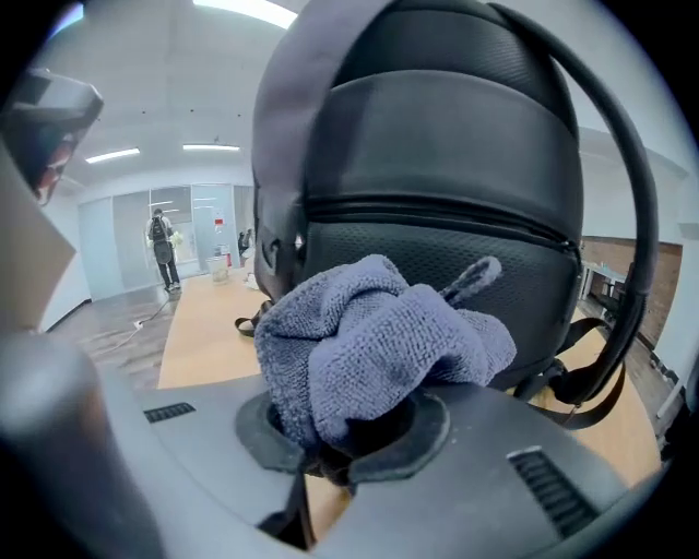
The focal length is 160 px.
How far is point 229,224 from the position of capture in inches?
158.83

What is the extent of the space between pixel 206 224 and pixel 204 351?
16.980ft

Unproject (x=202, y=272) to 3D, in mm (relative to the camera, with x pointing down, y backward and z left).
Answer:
(-109, -3712, 3980)

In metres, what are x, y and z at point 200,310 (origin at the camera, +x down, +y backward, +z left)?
(0.081, -0.311, 0.346)

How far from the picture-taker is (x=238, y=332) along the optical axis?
25.2cm

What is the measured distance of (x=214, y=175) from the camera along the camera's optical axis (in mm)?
3343

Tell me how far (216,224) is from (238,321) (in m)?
0.523

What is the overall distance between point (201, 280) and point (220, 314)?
410 mm

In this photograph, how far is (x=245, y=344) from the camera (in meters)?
0.227

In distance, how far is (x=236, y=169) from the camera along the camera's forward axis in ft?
12.010

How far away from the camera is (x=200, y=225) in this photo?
11.436ft

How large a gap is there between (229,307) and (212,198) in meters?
5.174

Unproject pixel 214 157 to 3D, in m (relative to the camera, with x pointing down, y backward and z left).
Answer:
(-3.169, -3.112, 3.520)

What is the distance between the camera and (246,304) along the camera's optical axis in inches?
14.31

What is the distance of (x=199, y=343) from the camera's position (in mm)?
207

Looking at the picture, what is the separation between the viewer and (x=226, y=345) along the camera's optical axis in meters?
0.215
